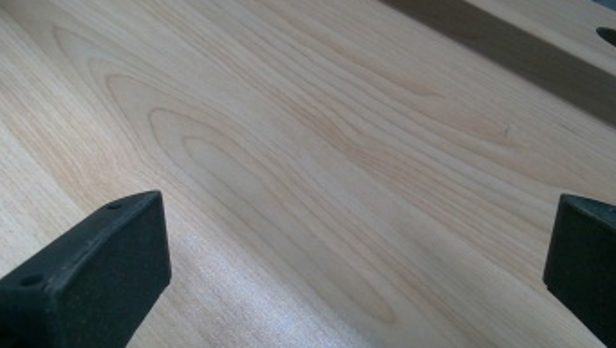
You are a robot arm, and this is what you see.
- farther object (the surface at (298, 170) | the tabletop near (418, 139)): the tabletop near (418, 139)
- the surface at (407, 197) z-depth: 23.1 cm
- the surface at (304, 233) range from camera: 20.1 cm
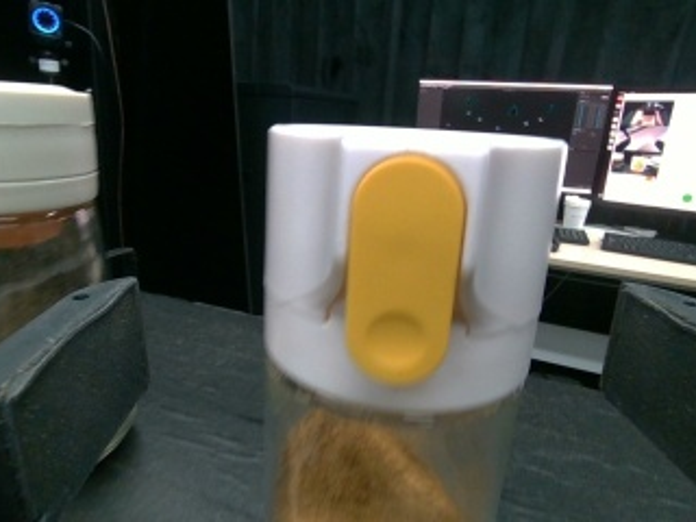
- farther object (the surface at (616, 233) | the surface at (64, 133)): the surface at (616, 233)
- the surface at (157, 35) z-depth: 127.4 cm
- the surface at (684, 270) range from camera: 129.8 cm
